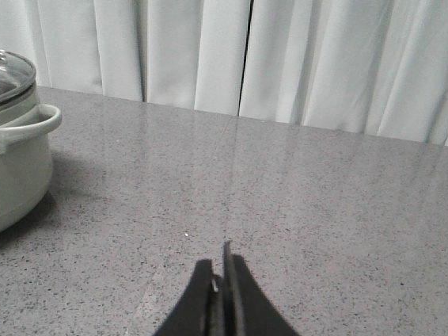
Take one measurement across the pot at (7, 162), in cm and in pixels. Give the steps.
True size ~ 18.1 cm
Edge pixels: (11, 53), (11, 224)
Apparent size = 224 - 53 = 171 px
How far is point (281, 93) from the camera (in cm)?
74.5
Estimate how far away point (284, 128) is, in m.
0.736
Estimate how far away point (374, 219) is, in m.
0.487
